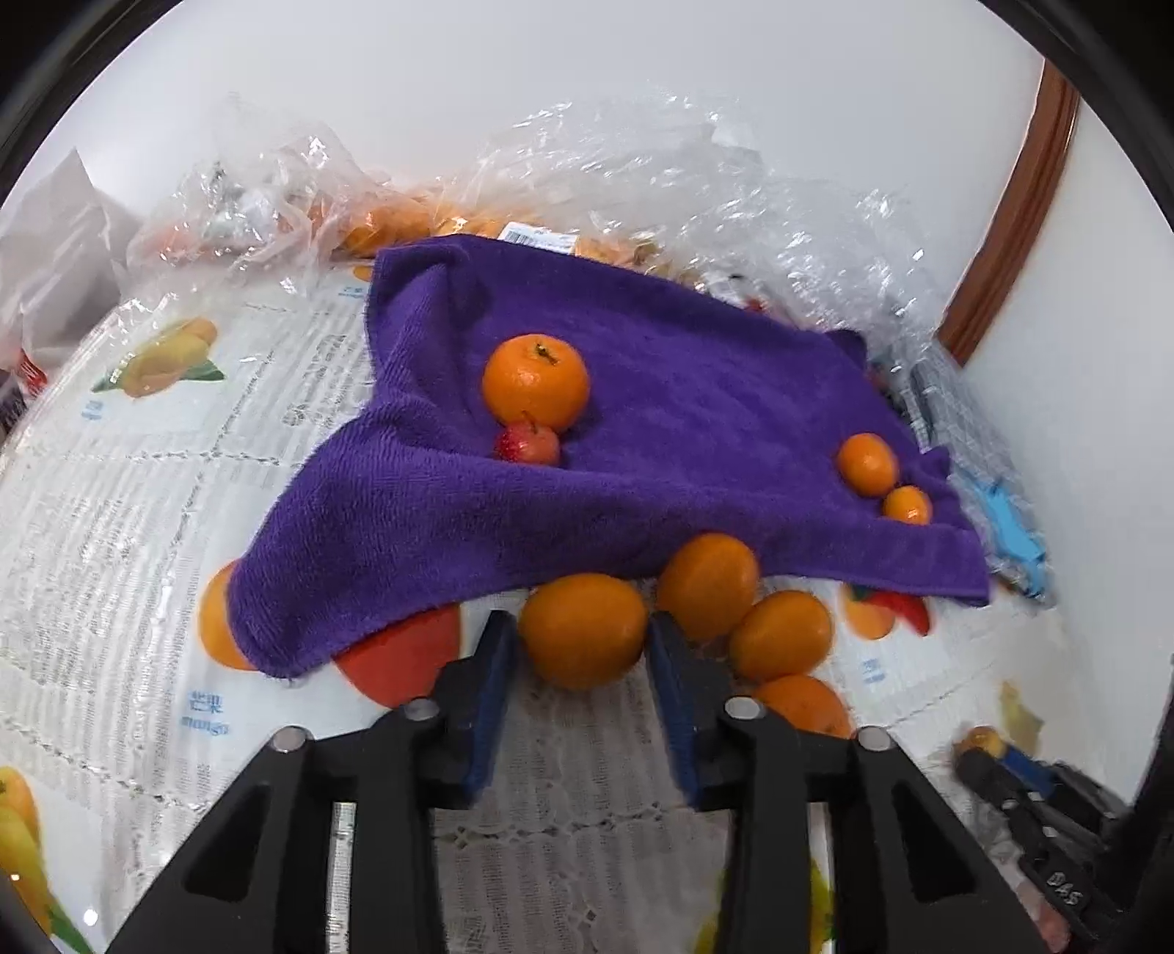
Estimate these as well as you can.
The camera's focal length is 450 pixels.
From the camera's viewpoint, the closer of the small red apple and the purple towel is the small red apple.
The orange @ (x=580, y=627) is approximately 3.3 cm in width.
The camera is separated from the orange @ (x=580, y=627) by 11.1 cm.
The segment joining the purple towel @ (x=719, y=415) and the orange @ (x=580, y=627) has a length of 17.3 cm.
